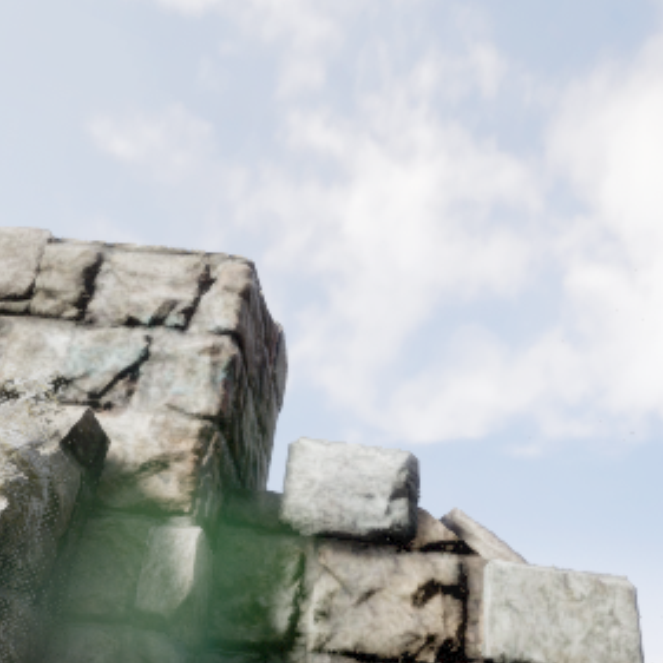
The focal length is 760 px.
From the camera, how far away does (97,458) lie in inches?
100.0

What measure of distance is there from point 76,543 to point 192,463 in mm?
429

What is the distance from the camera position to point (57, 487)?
224 cm

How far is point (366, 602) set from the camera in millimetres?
2519

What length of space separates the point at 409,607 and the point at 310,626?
0.34 metres

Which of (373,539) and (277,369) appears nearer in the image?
(373,539)

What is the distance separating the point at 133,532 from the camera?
2443 mm

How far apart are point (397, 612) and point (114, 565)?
0.93 m

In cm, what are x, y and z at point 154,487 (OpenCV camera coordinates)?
(-57, 53, 253)

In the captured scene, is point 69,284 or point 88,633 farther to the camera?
point 69,284

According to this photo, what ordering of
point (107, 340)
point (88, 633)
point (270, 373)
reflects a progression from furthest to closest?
point (270, 373), point (107, 340), point (88, 633)

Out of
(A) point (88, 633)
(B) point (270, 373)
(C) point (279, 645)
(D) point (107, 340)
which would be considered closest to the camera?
(A) point (88, 633)

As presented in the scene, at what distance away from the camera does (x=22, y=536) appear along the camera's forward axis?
1918 millimetres

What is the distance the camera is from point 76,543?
2408 mm

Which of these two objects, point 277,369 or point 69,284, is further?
point 277,369

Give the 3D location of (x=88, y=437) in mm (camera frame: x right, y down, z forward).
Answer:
(-748, 354, 2451)

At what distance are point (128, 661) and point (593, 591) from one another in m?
1.53

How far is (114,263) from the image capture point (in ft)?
10.2

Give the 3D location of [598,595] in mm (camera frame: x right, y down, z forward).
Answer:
(928, 928, 2442)

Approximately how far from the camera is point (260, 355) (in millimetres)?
3420

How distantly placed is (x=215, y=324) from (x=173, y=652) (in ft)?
3.88

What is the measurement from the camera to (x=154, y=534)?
94.7 inches

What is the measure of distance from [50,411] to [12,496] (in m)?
0.51
